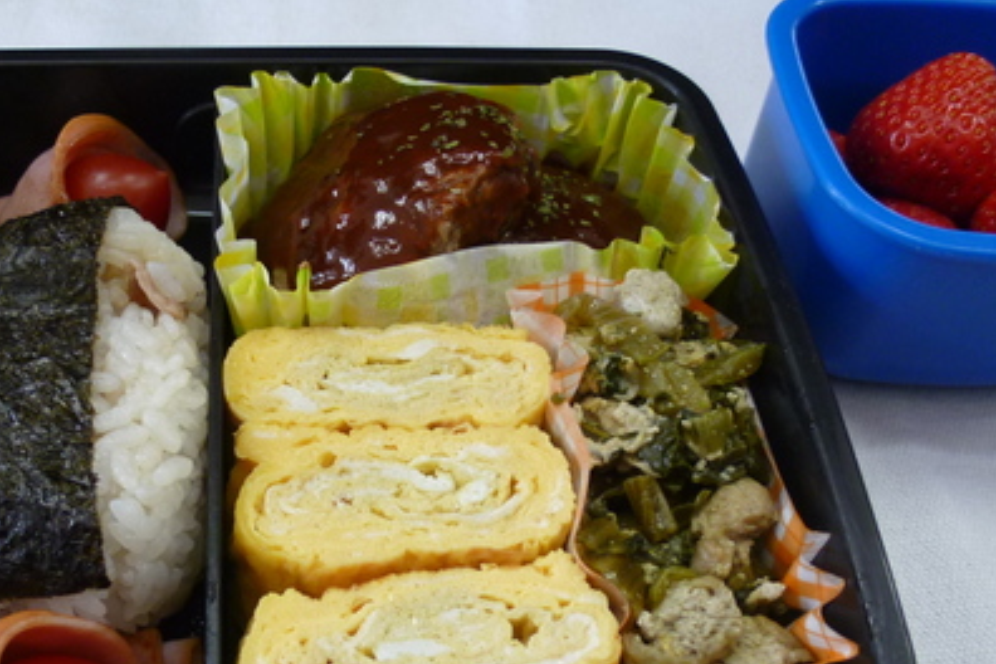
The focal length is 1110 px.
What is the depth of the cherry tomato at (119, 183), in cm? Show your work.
Endpoints: (65, 167), (174, 203)
Actual size: about 2.3 cm
Size in pixels = sqrt((174 - 65)^2 + (203 - 167)^2) = 115 px
Depth = focal length * actual size / size in pixels = 1110 * 2.3 / 115 = 22.2 cm
